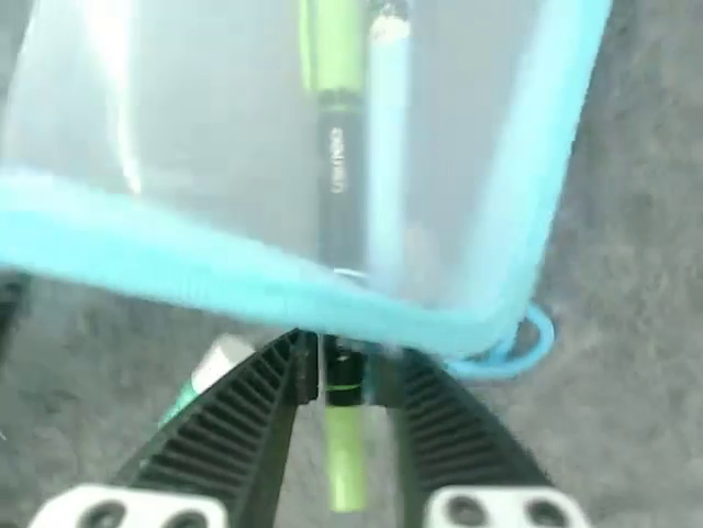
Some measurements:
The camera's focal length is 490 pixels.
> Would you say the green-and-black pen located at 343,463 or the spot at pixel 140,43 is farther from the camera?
spot at pixel 140,43
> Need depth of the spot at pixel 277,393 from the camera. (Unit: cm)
10.6
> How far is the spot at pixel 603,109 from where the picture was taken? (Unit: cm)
18.3
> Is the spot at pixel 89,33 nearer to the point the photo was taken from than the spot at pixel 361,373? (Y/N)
N
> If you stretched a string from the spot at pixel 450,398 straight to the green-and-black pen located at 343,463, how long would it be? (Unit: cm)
4.1
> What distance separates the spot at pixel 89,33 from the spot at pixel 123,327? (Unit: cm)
11.5
